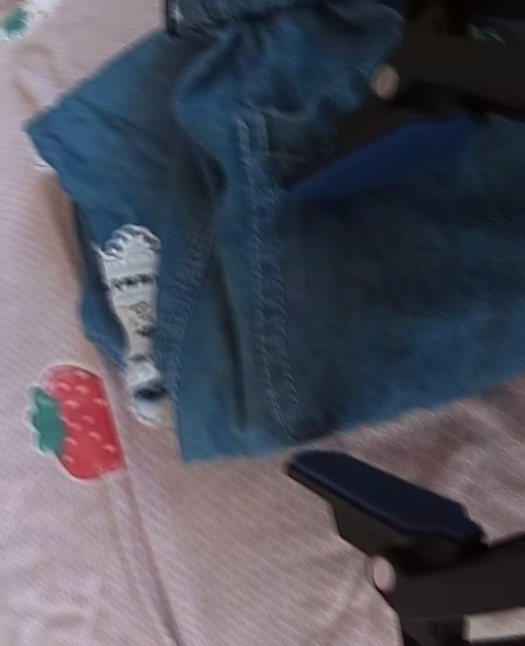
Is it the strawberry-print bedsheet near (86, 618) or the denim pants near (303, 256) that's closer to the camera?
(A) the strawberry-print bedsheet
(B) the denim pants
(B) the denim pants
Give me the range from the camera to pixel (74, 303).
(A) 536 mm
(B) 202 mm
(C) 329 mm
(B) 202 mm
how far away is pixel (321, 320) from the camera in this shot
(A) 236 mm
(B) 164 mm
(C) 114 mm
(C) 114 mm
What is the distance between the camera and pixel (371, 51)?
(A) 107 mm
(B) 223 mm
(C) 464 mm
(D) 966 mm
(A) 107 mm
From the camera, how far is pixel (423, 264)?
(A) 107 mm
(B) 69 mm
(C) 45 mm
(A) 107 mm
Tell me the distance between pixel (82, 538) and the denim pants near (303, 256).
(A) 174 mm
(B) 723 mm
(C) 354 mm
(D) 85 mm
(A) 174 mm
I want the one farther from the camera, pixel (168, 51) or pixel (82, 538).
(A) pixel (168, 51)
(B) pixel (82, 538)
(B) pixel (82, 538)
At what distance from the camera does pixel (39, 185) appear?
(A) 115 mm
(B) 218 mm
(B) 218 mm
